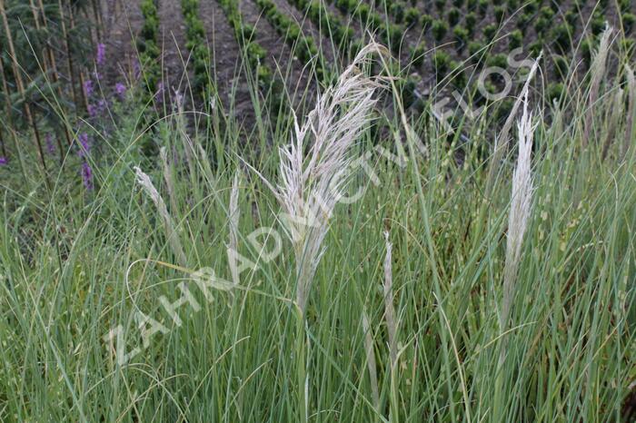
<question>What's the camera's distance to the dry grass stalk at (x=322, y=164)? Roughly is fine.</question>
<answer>1.7 m</answer>
